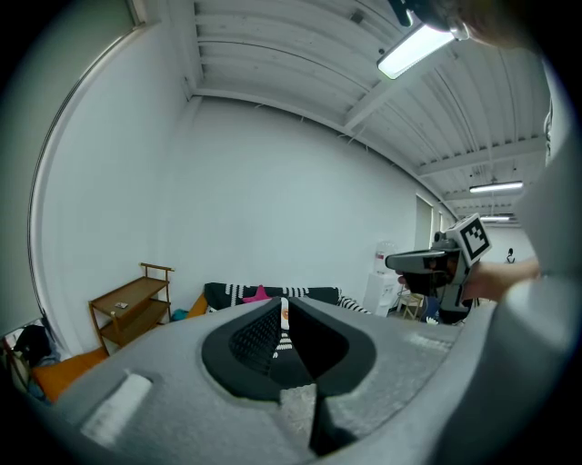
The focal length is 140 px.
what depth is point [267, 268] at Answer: 1.386 meters
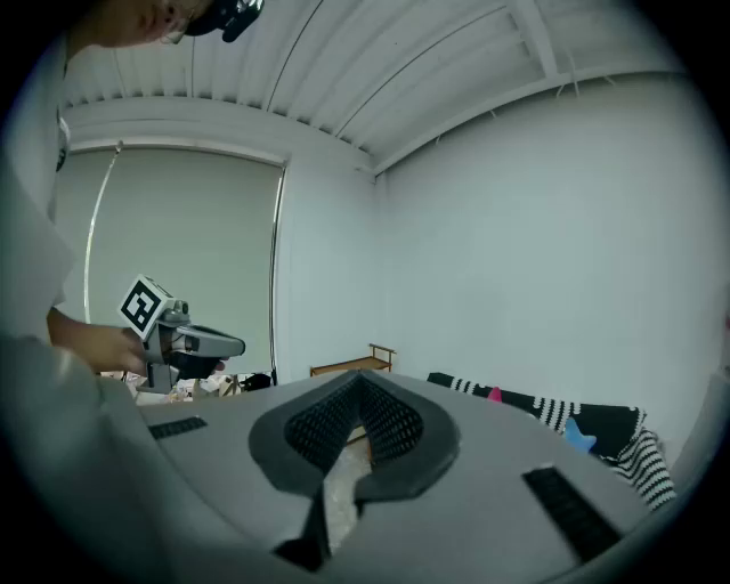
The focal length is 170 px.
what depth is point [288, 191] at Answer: 1.343 meters
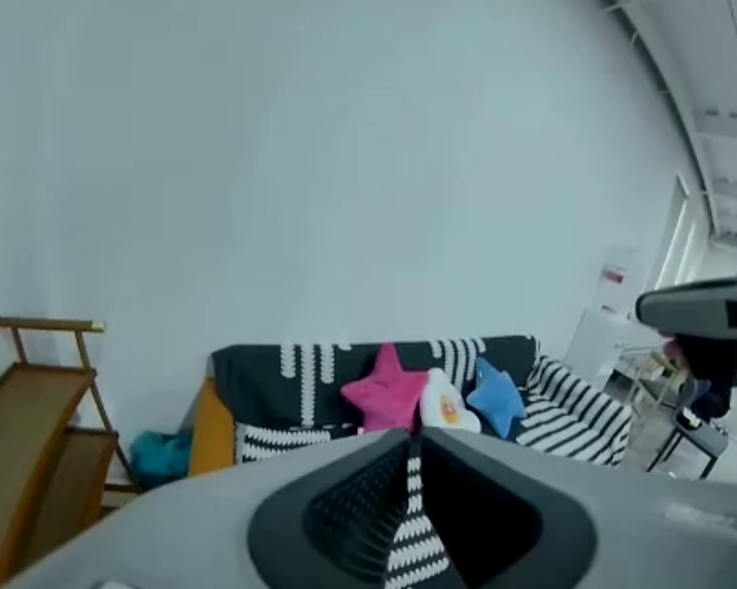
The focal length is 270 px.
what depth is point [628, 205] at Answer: 1.370 meters
